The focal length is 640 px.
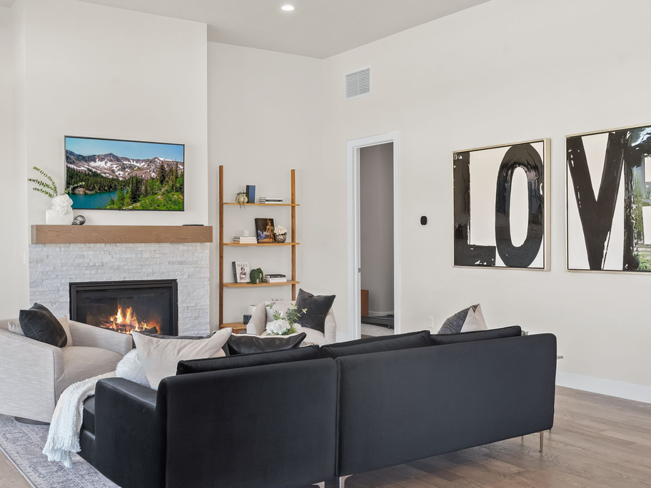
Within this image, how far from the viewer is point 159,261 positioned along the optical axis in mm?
6288

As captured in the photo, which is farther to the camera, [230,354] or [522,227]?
[522,227]

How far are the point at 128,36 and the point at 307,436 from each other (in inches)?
190

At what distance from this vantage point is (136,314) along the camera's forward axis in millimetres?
6288

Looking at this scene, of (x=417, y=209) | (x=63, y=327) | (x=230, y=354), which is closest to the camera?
(x=230, y=354)

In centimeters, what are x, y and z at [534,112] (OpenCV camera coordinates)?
(185, -117, 562)

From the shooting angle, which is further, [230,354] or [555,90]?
[555,90]

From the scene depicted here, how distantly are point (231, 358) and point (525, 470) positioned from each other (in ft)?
5.68

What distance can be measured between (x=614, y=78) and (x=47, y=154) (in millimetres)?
4923

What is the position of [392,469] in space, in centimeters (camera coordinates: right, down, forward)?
(37, 124, 350)

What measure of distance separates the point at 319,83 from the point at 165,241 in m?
3.10

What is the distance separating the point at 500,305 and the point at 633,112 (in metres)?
2.04

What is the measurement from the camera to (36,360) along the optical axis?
4.19m

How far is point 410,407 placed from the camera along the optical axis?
124 inches

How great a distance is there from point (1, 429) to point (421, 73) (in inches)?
198

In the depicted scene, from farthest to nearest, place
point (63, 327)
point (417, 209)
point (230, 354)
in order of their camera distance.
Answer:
1. point (417, 209)
2. point (63, 327)
3. point (230, 354)

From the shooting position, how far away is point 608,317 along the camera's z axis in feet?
16.6

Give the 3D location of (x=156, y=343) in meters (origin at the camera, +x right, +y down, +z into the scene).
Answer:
(-0.79, 0.47, 2.99)

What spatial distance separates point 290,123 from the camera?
7840 mm

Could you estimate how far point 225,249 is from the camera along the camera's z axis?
7367mm

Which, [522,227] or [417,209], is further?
[417,209]

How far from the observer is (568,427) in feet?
13.6

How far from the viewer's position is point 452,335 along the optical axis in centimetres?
355
